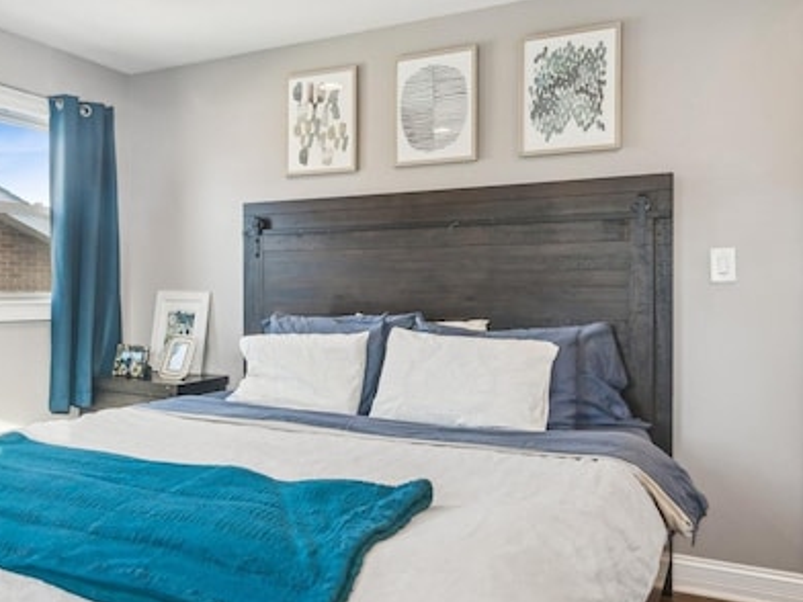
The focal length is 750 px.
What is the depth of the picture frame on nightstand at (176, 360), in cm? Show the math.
Endpoints: (183, 334), (171, 381)
Actual size ~ 26.2 cm
Size in the image = sqrt((183 - 171)**2 + (381 - 334)**2) = 49 px
Distance from the camera = focal length * actual size / size in the image = 750 * 26.2 / 49 = 401.0 cm
